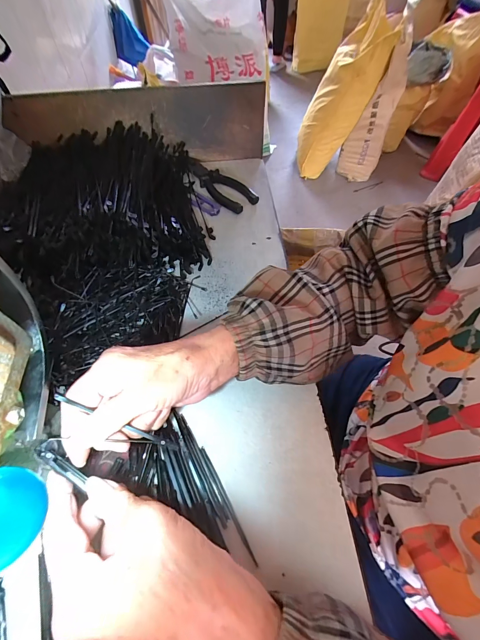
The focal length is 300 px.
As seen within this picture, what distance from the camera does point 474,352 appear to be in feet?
0.679

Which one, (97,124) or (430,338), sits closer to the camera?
(430,338)

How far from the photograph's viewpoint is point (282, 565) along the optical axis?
0.741ft

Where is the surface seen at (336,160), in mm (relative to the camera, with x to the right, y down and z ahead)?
(595, -983, 1845)

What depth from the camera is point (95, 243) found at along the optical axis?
0.377 metres

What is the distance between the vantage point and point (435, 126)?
2.033 metres

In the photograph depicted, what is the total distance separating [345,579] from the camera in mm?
218

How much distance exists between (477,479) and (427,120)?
8.358 ft

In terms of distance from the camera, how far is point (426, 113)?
197.4 centimetres

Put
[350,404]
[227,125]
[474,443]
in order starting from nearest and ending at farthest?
[474,443]
[350,404]
[227,125]

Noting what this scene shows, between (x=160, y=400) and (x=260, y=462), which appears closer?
(x=160, y=400)

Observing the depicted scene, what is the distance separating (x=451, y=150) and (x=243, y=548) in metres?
2.226

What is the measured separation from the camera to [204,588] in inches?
5.59

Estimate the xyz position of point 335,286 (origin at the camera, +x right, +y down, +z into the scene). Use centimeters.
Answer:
(8.9, -3.1, 27.6)

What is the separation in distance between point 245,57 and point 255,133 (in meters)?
1.755

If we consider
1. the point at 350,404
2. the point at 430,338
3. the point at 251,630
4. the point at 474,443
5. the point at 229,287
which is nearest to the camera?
the point at 251,630

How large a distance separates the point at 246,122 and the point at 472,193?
0.399 m

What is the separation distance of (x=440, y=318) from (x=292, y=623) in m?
0.236

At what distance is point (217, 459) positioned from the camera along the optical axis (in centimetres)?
26.9

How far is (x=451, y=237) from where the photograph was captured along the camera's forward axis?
0.752 feet

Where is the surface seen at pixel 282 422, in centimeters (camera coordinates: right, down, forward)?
(4.1, 10.0, 28.7)

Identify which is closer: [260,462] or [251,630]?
[251,630]

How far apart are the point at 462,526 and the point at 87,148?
0.629 m
